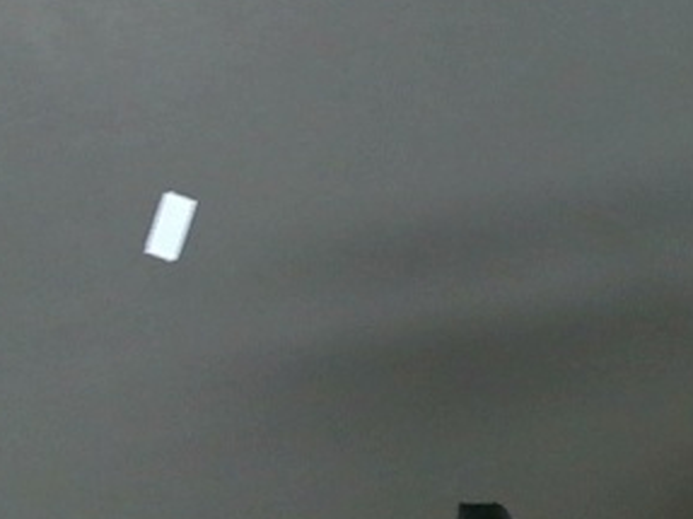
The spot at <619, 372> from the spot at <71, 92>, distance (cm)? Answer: It comes to 36.1 centimetres.
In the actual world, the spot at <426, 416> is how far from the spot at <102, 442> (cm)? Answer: roughly 19.6 centimetres
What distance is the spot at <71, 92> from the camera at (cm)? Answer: It's about 51.4 centimetres away.
